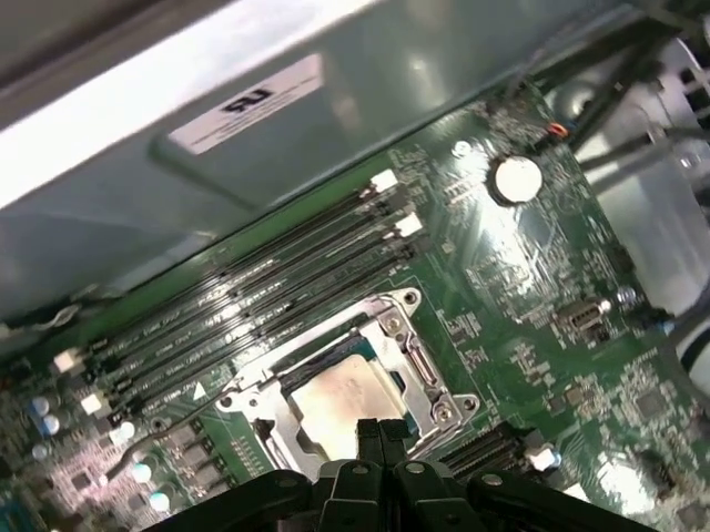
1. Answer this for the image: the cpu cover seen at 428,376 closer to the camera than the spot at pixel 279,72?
nope
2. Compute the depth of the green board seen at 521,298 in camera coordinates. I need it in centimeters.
approx. 19.9 cm
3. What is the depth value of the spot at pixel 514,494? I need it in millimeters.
approx. 98 mm
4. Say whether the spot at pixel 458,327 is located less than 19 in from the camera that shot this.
yep
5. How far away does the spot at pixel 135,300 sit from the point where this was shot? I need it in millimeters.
approx. 191 mm
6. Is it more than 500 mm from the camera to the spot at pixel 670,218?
nope
